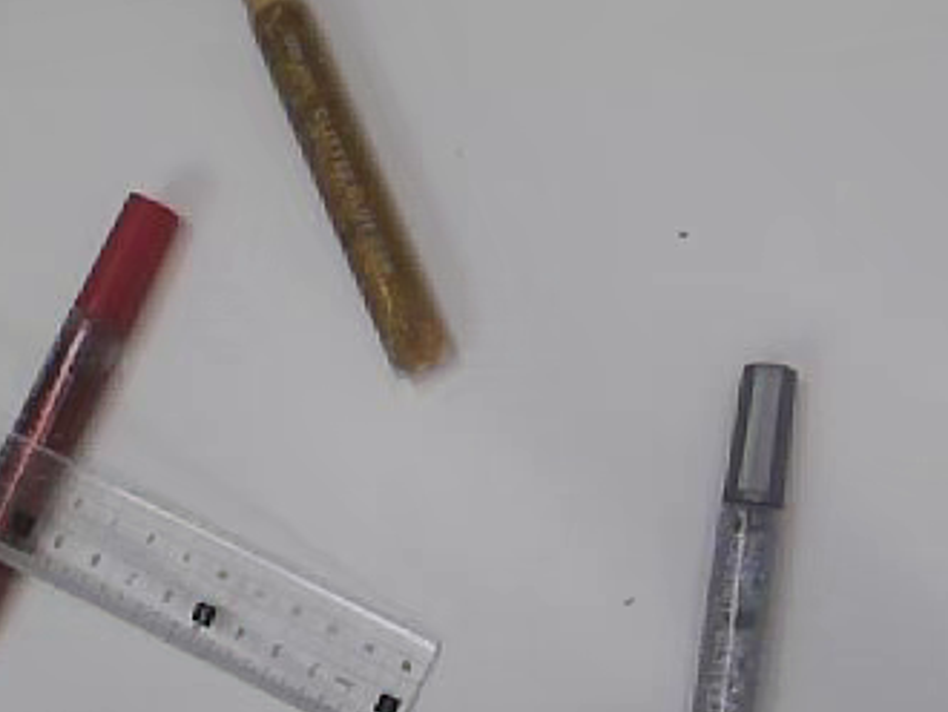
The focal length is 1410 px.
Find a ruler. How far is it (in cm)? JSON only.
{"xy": [116, 549], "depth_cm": 34.4}
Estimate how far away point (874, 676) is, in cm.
31.7
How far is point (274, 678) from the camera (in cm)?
33.9
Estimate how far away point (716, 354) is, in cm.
33.0
